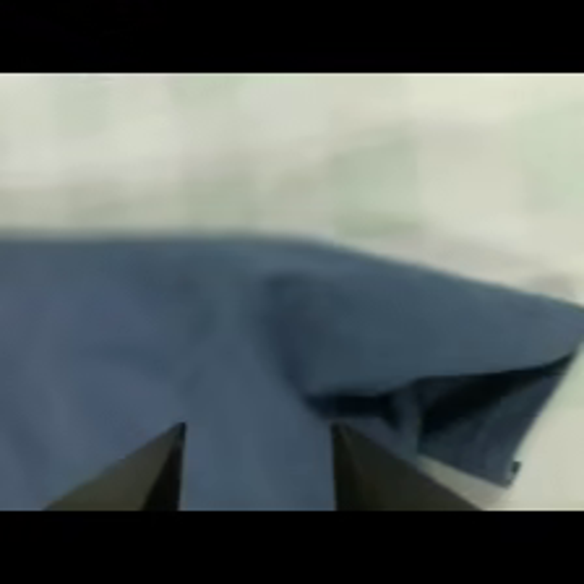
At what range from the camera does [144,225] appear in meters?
0.322

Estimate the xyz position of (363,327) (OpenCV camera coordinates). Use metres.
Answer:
(0.049, 0.001, 0.268)

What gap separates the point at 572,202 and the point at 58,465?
0.284 meters

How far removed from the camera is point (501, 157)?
9.52 inches

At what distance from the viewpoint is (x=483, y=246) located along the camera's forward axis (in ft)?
0.809

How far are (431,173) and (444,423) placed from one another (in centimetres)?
10.7

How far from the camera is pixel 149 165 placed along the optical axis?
31.7 centimetres

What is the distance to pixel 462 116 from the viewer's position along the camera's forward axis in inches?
9.72

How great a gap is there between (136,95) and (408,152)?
0.150 m

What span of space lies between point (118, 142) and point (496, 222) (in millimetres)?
199

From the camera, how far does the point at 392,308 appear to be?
0.263m

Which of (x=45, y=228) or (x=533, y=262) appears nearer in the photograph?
(x=533, y=262)

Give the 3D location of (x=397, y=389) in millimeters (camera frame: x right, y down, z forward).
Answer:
(64, 29, 264)

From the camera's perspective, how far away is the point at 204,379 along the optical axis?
0.305 meters

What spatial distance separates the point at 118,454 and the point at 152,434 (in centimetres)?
2.4

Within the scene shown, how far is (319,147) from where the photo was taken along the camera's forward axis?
273mm

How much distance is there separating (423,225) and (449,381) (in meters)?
0.068

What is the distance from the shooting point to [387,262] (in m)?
0.264

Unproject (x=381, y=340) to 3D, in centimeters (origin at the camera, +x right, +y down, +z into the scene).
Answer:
(5.7, 0.7, 26.5)

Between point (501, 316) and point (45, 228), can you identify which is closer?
point (501, 316)
